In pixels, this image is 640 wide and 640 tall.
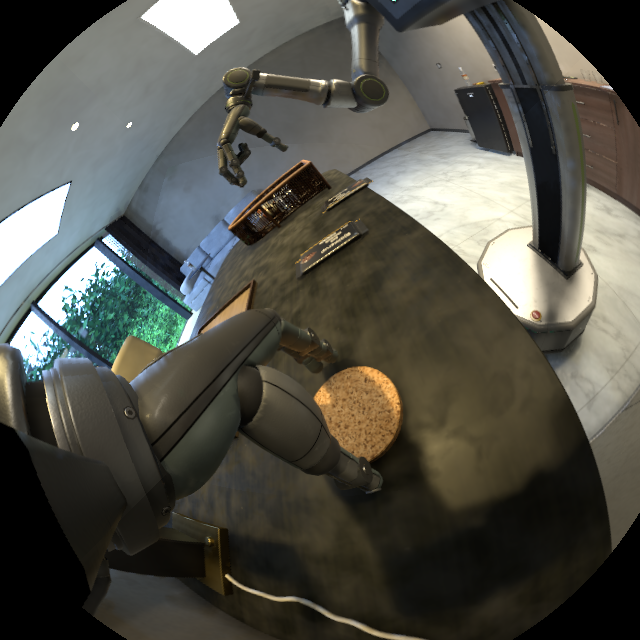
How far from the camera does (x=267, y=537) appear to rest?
161mm

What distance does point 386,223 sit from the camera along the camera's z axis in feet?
1.174

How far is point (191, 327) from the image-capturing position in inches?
141.09

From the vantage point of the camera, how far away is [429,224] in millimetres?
1511

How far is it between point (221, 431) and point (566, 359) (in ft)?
3.821

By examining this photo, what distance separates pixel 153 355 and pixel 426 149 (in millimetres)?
4087

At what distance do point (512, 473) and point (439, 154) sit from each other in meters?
3.347

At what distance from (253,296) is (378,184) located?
9.225ft

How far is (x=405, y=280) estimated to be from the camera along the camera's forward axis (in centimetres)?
26.1

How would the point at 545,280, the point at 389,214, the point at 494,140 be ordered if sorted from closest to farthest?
the point at 389,214 < the point at 545,280 < the point at 494,140

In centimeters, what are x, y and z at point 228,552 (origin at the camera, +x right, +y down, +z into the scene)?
(-12.0, 30.4, 16.2)

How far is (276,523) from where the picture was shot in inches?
6.68

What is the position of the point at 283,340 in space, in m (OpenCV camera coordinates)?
(-0.026, 0.015, 0.159)

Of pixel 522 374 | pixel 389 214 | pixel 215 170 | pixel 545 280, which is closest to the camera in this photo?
pixel 522 374

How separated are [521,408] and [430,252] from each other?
21.3 centimetres

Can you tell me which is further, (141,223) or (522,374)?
(141,223)

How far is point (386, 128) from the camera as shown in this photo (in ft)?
9.371

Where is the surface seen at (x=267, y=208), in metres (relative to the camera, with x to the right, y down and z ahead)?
(-0.184, -0.391, 0.709)

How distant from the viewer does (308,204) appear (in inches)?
28.85

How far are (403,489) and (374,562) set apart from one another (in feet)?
0.241

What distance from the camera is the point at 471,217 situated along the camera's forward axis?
1266mm

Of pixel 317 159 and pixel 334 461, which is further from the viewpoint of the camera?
pixel 317 159
